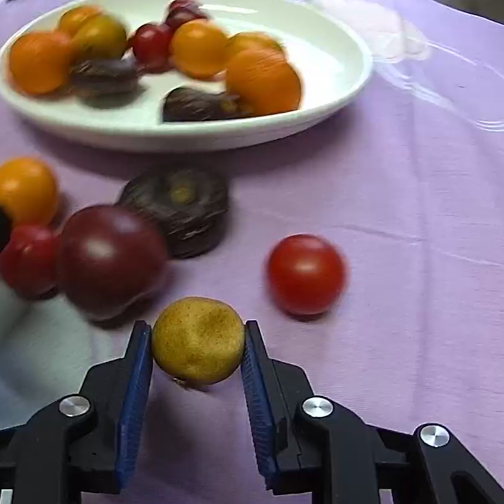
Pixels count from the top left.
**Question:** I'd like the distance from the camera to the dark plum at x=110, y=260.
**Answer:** It's roughly 12.3 centimetres from the lens.

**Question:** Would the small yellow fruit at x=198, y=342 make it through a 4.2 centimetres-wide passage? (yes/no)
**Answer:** Yes.

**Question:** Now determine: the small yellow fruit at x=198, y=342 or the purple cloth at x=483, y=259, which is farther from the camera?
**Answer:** The purple cloth is the more distant one.

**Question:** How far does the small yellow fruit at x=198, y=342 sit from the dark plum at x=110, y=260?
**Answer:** Just about 3.9 centimetres.

